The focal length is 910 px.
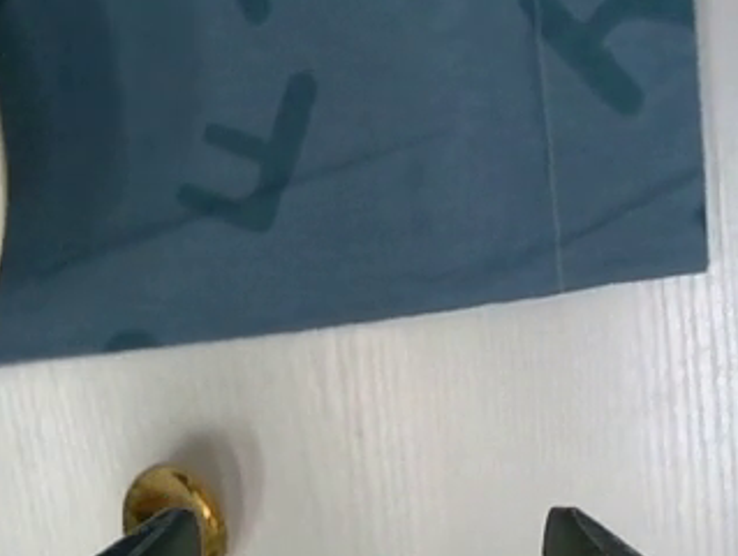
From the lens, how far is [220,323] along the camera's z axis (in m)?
0.338

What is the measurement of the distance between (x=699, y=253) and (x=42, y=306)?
241 mm

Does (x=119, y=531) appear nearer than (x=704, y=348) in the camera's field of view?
No

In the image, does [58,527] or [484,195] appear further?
[58,527]

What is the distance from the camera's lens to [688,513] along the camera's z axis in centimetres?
32.3

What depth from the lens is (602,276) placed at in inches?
12.41

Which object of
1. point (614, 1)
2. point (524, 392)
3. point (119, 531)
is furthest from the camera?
point (119, 531)

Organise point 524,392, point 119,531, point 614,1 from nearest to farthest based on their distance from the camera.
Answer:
1. point 614,1
2. point 524,392
3. point 119,531

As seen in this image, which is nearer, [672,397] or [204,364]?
[672,397]

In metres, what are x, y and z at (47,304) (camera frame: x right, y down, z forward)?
(-0.122, 0.011, 0.348)

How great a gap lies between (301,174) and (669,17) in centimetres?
13.2

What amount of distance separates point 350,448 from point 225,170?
0.365ft

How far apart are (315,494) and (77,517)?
100mm

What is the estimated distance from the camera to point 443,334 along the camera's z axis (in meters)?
0.328

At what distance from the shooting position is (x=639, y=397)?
320 millimetres

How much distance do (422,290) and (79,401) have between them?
14.1 centimetres

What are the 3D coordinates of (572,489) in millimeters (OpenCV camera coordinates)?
(76, 79, 328)

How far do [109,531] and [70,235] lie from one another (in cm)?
11.9

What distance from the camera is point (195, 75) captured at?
328 millimetres

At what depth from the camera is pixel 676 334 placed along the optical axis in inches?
12.40

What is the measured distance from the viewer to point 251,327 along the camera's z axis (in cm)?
33.7

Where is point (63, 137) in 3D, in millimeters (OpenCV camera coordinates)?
(-110, -50, 338)

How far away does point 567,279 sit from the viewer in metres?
0.317
